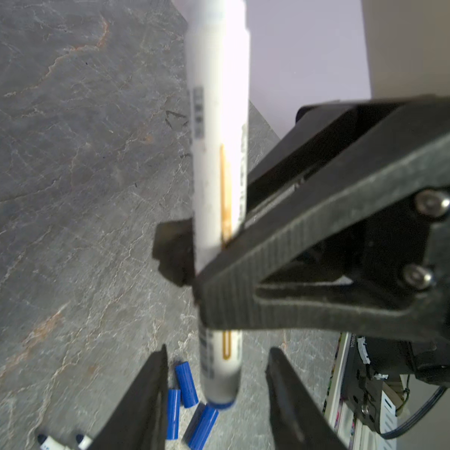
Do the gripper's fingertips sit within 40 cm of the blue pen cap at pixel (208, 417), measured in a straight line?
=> yes
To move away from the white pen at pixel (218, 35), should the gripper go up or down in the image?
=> down
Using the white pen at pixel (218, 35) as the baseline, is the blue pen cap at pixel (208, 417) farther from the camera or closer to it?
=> farther
